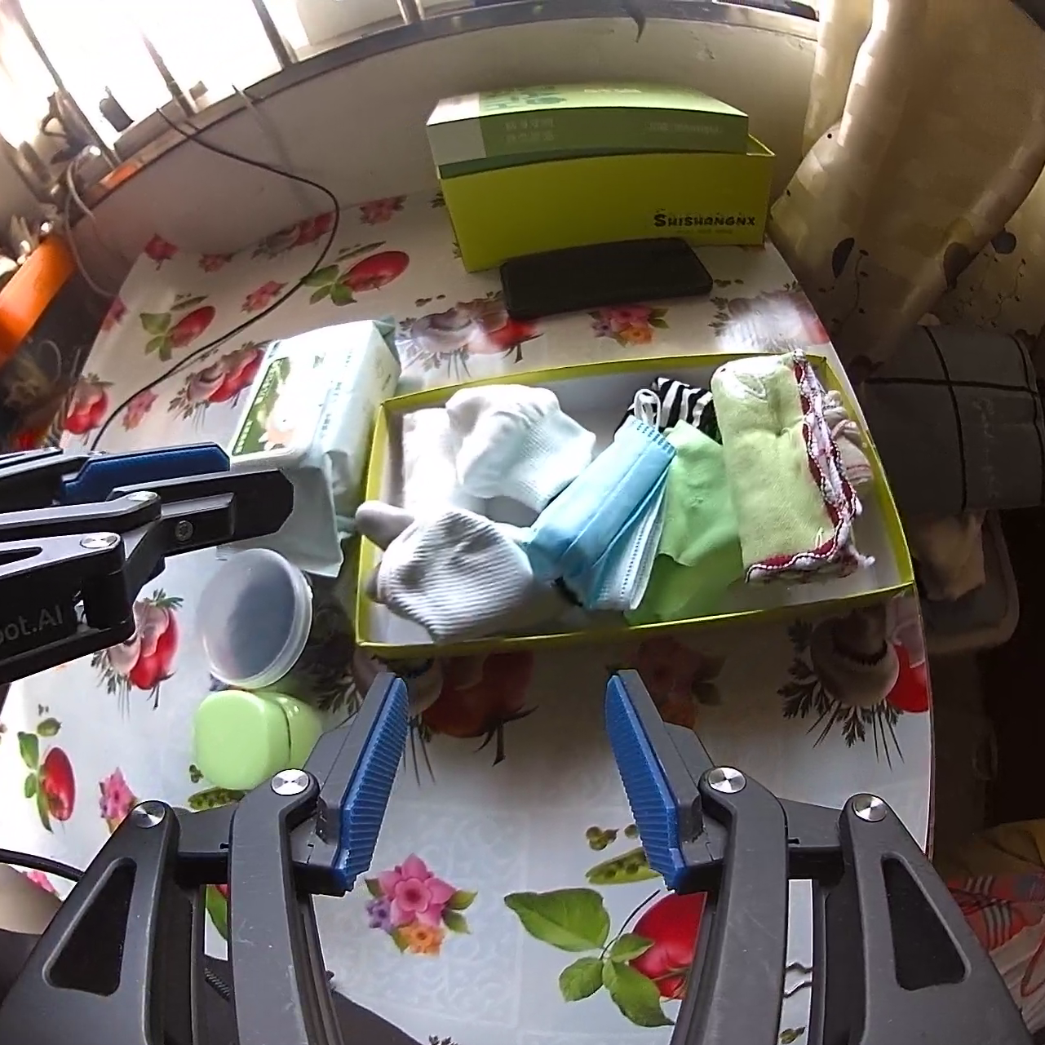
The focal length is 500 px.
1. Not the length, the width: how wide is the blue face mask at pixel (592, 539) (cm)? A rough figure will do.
4 centimetres
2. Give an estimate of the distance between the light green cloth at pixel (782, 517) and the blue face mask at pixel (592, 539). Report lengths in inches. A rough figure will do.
3 inches
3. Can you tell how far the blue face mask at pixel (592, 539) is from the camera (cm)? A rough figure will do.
19 centimetres
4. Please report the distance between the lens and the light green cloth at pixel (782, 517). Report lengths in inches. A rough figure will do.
7 inches
